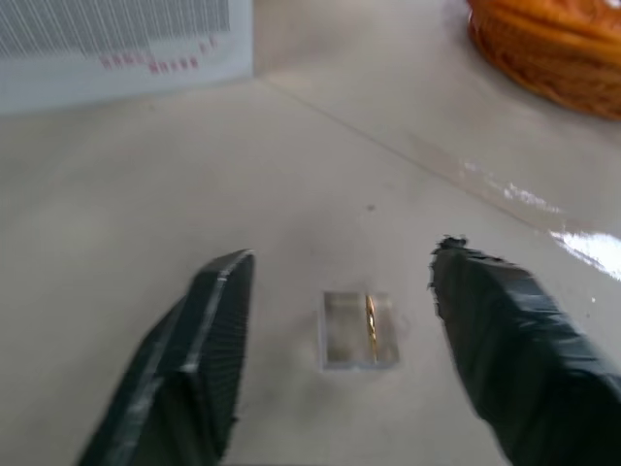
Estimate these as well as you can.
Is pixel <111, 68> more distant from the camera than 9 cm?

yes

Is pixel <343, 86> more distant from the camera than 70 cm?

no

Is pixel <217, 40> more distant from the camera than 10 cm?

yes

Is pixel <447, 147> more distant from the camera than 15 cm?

yes

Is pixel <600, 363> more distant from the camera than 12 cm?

no

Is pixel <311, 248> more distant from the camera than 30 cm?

no

